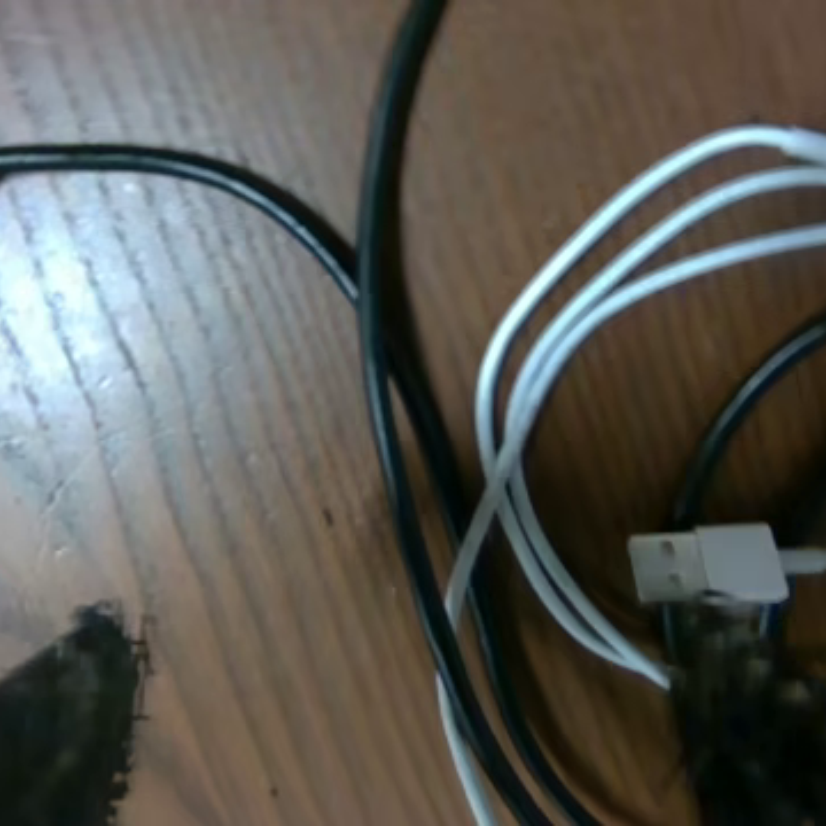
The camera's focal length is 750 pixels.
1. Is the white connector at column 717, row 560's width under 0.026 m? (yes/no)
yes
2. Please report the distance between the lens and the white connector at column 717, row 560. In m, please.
0.14
